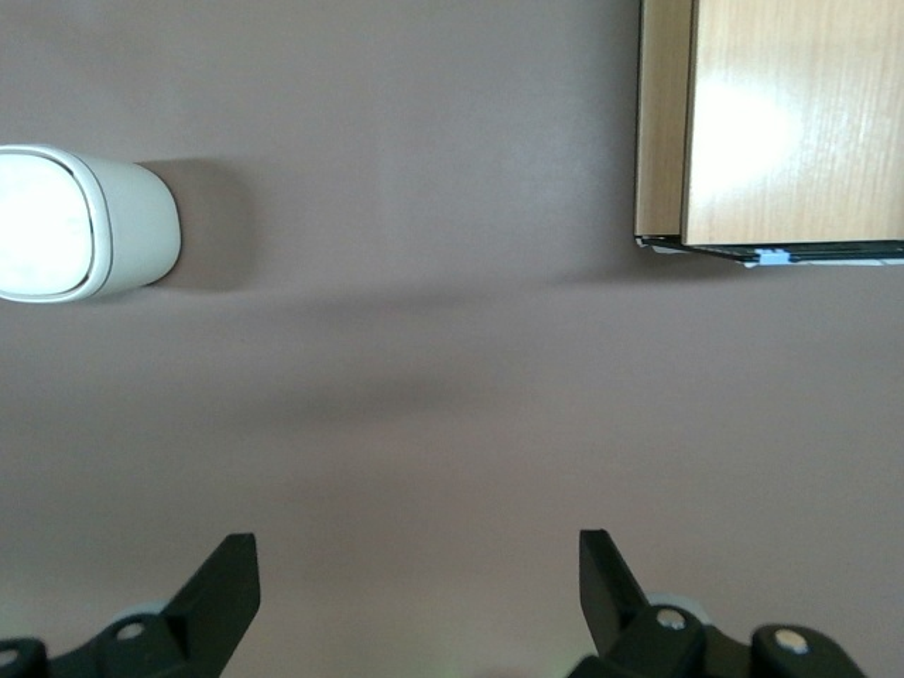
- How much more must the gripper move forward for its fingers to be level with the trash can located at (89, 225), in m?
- 0.302 m
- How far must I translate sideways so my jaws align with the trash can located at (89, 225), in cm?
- 29.4 cm left
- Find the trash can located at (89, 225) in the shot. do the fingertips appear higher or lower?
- lower
